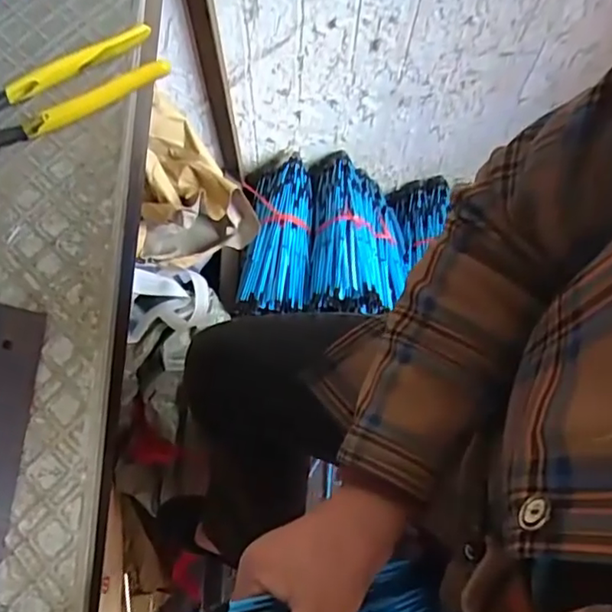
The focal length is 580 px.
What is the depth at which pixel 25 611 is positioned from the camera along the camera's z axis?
0.919ft

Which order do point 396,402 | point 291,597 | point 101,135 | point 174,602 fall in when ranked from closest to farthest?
point 291,597, point 396,402, point 101,135, point 174,602

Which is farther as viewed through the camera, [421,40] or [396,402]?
[421,40]

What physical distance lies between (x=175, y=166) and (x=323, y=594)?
0.743m

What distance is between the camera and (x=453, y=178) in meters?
1.159

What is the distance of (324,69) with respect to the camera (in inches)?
35.77

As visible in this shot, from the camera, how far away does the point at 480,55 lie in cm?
88.9

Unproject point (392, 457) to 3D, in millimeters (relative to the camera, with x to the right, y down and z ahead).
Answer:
(46, 84, 319)

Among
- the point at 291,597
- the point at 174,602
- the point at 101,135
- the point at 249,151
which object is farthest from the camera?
the point at 249,151

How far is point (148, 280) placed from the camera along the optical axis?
0.917 m

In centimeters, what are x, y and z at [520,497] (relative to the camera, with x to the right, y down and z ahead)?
(8.6, 7.8, 24.0)

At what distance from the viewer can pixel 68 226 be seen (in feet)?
1.201

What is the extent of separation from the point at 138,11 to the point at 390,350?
0.309 metres

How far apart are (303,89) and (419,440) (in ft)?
2.458

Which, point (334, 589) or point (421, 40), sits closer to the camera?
point (334, 589)

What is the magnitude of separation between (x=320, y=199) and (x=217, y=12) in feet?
1.125

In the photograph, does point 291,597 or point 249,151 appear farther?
point 249,151

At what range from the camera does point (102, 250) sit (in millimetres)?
359

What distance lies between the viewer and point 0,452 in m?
0.304

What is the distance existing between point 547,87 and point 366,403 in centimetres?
78.6

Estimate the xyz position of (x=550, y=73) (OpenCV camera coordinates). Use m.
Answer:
(0.350, -0.333, 0.912)

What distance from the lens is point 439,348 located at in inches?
13.17

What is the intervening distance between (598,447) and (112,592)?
35.04 inches
